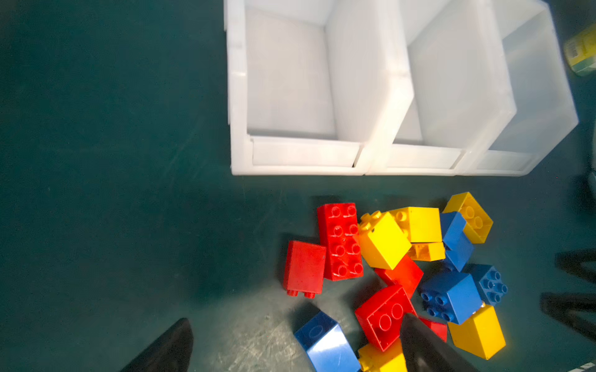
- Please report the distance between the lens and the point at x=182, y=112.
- around 17.8 cm
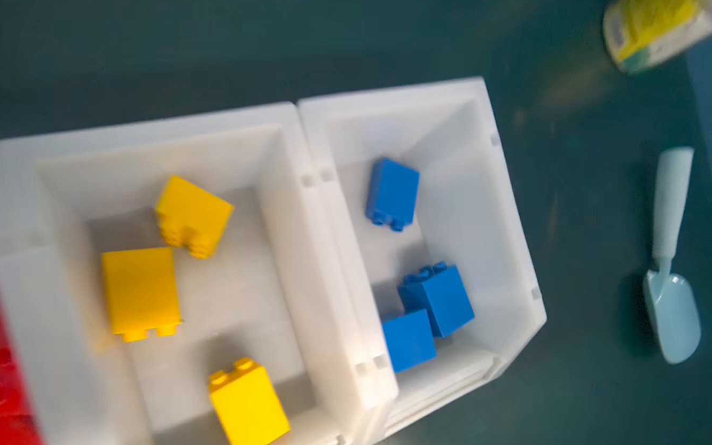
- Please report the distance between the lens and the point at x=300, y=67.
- around 27.5 cm
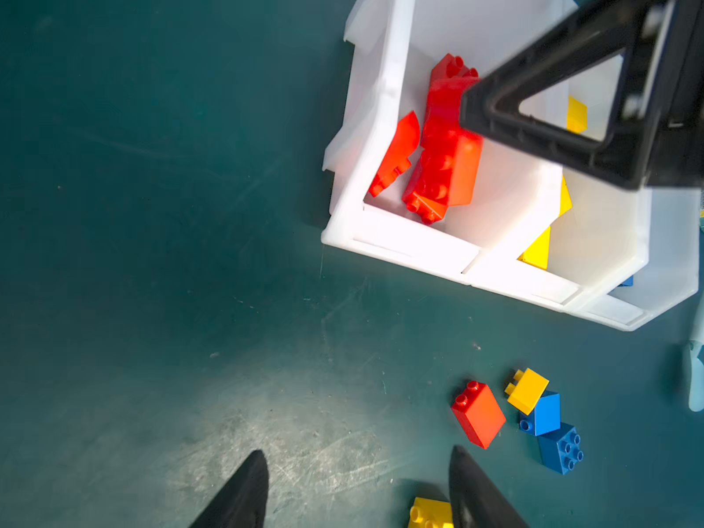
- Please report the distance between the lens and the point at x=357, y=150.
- around 14.8 cm
